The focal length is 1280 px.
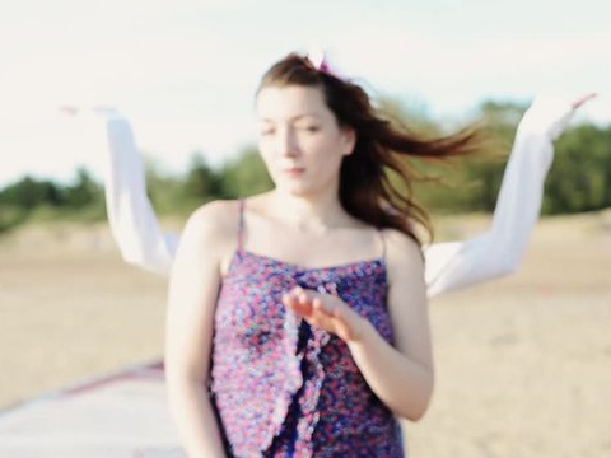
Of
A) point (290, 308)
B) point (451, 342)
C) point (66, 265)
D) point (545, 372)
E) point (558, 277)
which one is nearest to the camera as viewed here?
point (290, 308)

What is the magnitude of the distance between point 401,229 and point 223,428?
0.49 meters

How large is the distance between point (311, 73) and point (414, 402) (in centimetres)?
59

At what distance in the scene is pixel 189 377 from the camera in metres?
2.17

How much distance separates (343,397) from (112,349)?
11085mm

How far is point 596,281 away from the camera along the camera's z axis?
2049 centimetres

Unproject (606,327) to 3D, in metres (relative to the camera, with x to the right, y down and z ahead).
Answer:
(3.23, 1.06, 13.72)

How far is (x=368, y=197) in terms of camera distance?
7.76ft

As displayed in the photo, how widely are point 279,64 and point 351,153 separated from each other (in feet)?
0.82

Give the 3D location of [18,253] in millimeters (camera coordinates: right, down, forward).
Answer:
(-8433, 729, 37773)

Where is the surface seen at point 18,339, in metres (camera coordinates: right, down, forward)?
(-3.16, 1.21, 14.13)

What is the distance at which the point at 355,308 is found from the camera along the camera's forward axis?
2.14 metres

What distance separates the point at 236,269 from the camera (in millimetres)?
2163

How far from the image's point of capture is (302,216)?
7.34 feet

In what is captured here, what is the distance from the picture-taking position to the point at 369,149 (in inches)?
95.2

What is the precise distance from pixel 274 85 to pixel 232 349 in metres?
0.46

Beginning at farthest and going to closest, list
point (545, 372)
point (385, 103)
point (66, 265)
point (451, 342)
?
point (66, 265) > point (451, 342) > point (545, 372) > point (385, 103)

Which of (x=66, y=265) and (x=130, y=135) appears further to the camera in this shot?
(x=66, y=265)

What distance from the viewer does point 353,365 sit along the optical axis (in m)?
2.14

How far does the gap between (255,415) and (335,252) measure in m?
0.31

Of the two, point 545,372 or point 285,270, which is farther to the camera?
point 545,372

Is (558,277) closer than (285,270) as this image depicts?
No

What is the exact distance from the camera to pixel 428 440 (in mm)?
7887
